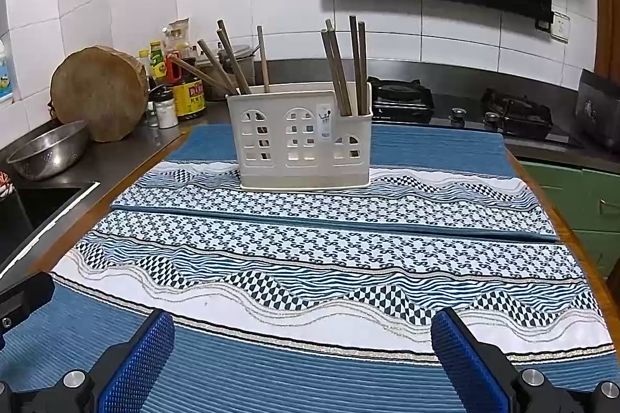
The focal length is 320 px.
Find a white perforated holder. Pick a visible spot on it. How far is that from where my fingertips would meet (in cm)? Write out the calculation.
Where the fingertips would meet: at (302, 310), depth ≈ 12.9 cm
White perforated holder: at (294, 143), depth ≈ 42.9 cm
Ahead = object depth - fingertip depth = 42.9 - 12.9 = 30.0 cm
Right of the fingertips ≈ -0.8 cm
Down from the fingertips ≈ -14.3 cm
Distance = √(ahead² + right² + down²) = √(30.0² + (-0.8)² + (-14.3)²) = 33.2 cm
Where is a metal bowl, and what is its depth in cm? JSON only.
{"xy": [52, 152], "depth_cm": 63.1}
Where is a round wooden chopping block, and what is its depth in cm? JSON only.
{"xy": [98, 86], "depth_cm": 73.8}
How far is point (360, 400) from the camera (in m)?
0.211
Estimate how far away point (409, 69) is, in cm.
106.9
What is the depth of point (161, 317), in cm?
10.1
